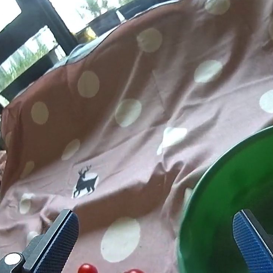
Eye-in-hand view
Operator: Camera-to-surface at (188, 207) range in cm? Use a full sentence.
Robot: The surface at (188, 207) is at a depth of 17.9 centimetres.
Operator: What is the direct line distance between the surface at (18, 211) and the surface at (188, 207) in cm? Use a full sentence.
Robot: The straight-line distance between the surface at (18, 211) and the surface at (188, 207) is 48.8 centimetres.
Operator: Estimate the camera's range to the surface at (11, 53). I need it in cm. Use a full sentence.
Robot: The z-distance from the camera to the surface at (11, 53) is 112.9 centimetres.
Operator: What's the distance from my viewpoint to the surface at (18, 211) in cm? Use a full sentence.
Robot: The scene depth at the surface at (18, 211) is 50.2 centimetres.
